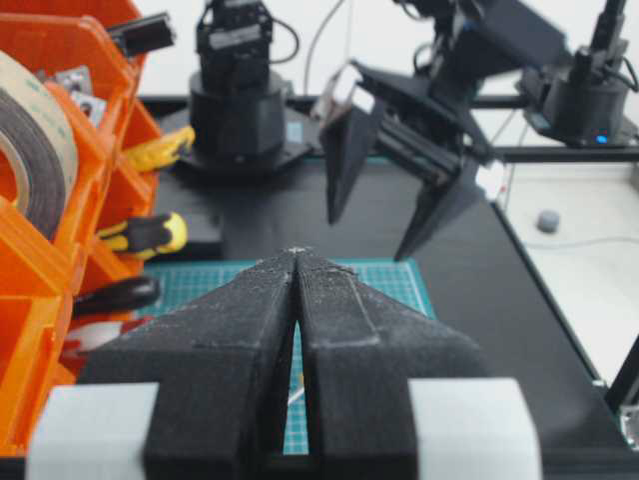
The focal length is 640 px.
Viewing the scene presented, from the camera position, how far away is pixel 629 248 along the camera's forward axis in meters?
1.976

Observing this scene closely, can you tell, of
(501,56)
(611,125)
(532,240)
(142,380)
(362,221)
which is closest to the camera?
(142,380)

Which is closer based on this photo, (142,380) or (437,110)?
(142,380)

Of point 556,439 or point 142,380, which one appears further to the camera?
point 556,439

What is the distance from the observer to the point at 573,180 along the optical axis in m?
2.296

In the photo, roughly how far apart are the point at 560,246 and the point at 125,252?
180.5 cm

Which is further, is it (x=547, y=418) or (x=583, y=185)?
(x=583, y=185)

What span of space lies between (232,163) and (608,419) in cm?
48.8

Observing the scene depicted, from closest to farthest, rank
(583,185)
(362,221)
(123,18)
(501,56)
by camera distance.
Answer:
(501,56), (123,18), (362,221), (583,185)

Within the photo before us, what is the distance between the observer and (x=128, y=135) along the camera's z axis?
549 millimetres

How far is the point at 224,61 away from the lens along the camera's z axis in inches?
28.08

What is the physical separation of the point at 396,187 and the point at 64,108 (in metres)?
0.528

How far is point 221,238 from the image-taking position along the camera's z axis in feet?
2.134

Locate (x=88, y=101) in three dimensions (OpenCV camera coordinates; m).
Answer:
(-0.130, -0.080, 0.377)

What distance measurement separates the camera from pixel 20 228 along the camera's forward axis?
0.238 metres

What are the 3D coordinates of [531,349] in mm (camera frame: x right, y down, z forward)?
(204, 103, 579)

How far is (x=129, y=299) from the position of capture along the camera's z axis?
1.193 ft

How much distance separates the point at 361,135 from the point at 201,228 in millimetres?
341

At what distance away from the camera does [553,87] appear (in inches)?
34.99

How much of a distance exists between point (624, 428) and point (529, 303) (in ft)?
0.509

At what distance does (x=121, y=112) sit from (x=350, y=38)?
1.629m

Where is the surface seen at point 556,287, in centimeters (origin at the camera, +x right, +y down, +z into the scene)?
(70.9, 14.6, 180.9)

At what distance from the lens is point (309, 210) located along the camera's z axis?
73.8cm
